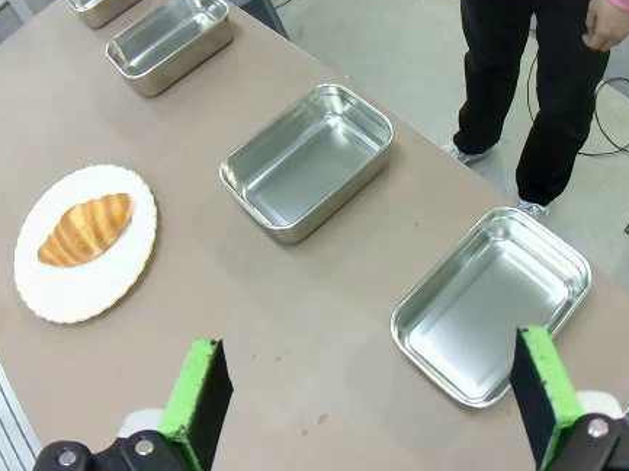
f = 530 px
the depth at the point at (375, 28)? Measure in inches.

78.8 in

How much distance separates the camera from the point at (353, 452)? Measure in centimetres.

47.7 cm

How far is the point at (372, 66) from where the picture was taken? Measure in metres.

1.915 m

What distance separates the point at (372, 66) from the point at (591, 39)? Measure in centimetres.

122.0 cm

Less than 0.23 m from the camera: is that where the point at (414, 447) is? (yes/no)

No

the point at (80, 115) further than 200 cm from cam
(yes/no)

No

